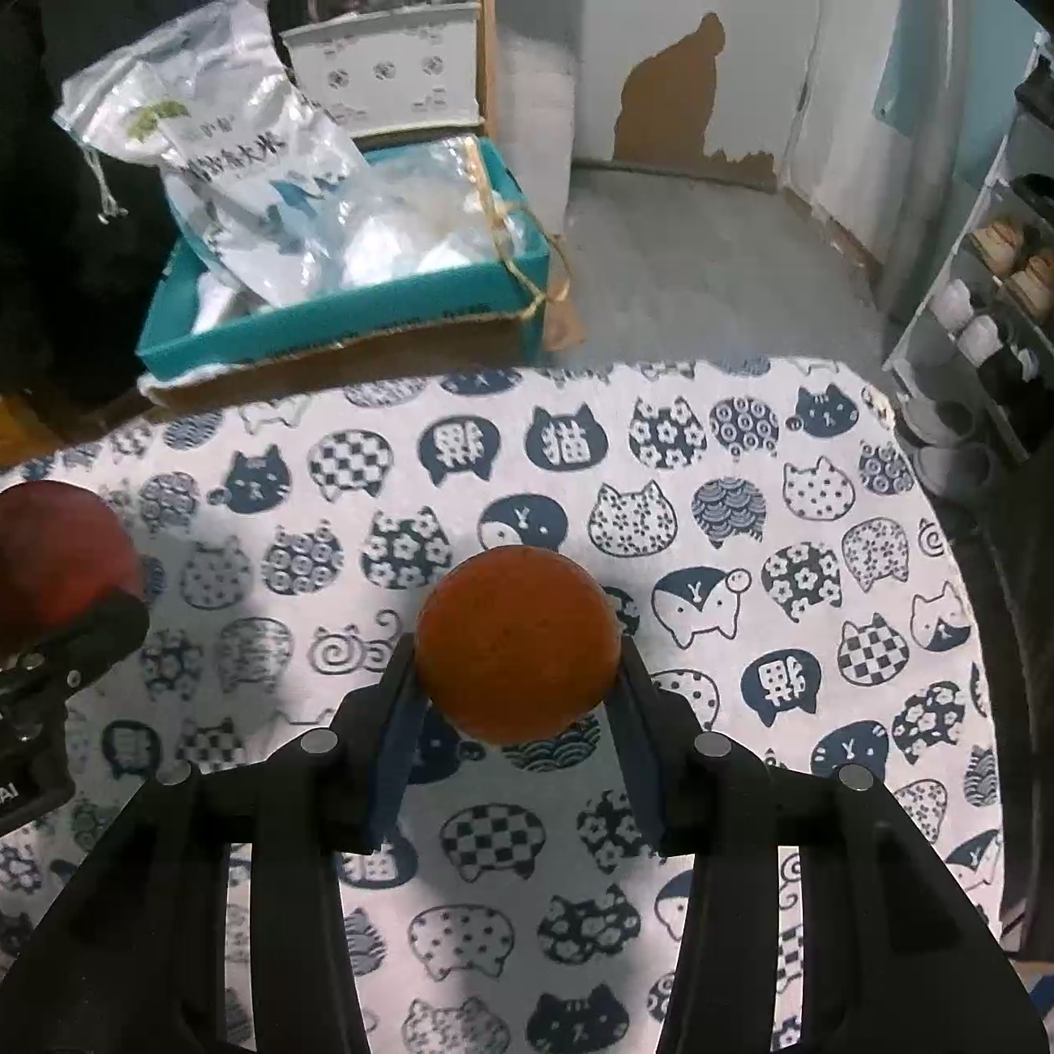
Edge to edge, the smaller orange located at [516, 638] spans four centimetres.
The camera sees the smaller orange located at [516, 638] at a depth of nine centimetres.
